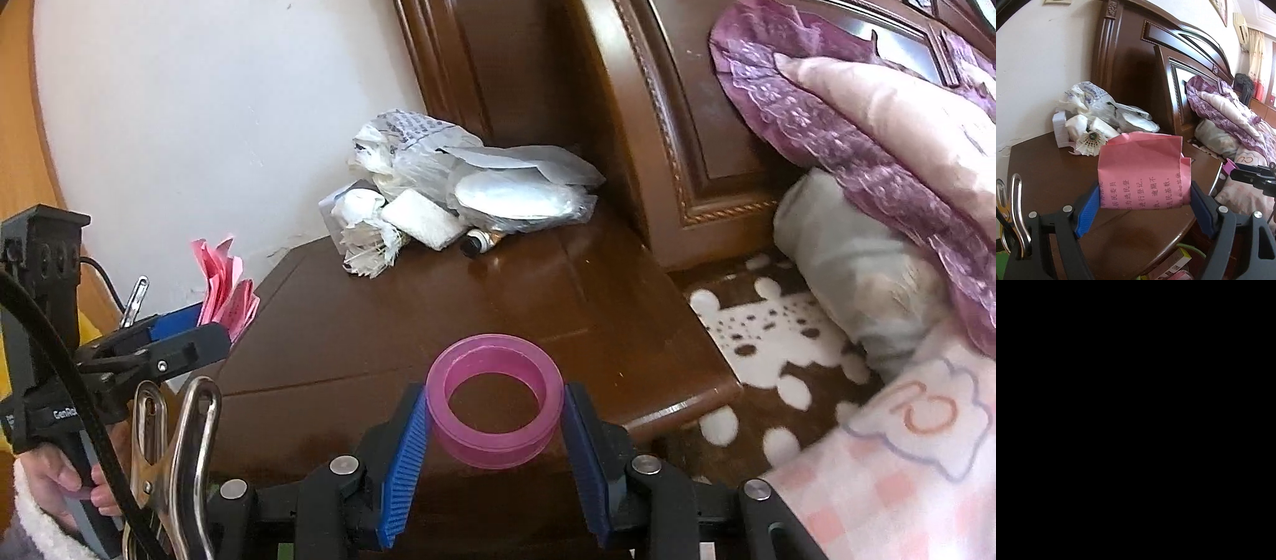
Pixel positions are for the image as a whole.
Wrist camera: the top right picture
lens-to-shuttlecock at pixel (1091, 143) distance = 26.8 centimeters.
the folded pink paper at pixel (1143, 170) camera depth = 10.4 centimeters.
width of the folded pink paper at pixel (1143, 170) in scene = 7.7 centimeters.
